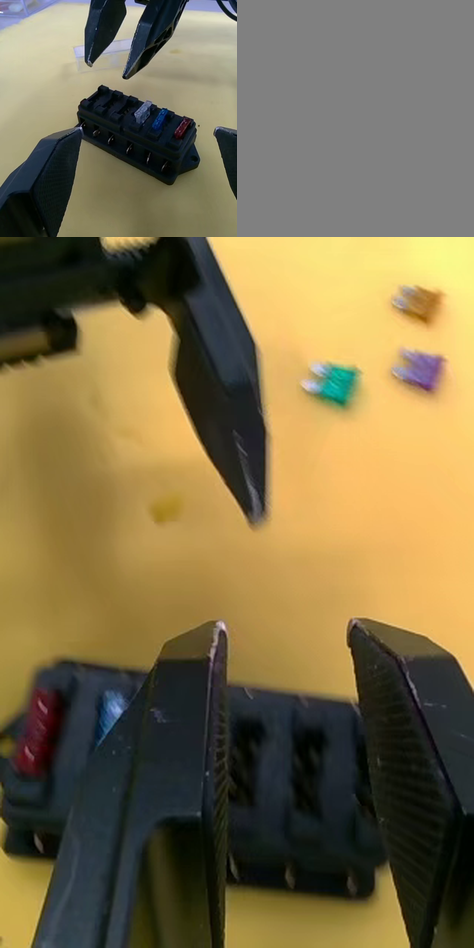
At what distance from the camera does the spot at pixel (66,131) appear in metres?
0.092 metres
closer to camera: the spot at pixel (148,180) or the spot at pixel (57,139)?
the spot at pixel (57,139)
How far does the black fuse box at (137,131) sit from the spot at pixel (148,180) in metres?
0.037 metres
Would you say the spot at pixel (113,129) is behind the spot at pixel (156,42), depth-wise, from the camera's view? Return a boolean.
true
